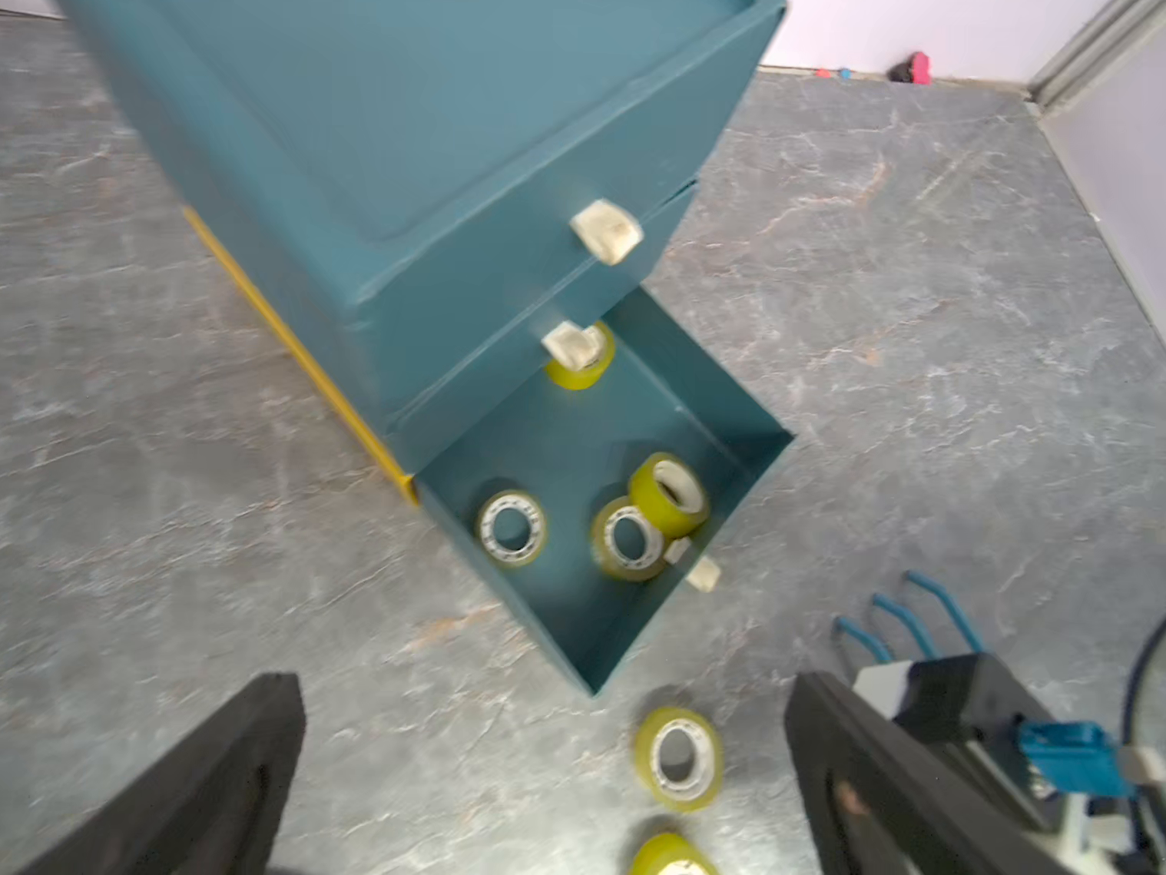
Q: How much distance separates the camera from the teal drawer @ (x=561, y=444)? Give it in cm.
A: Approximately 34.8 cm.
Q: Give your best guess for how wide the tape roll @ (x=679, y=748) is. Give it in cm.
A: 4.8 cm or so.
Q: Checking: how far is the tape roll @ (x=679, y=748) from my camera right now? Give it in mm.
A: It's roughly 294 mm from the lens.
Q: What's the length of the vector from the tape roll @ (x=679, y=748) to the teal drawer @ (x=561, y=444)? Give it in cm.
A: The distance is about 17.9 cm.
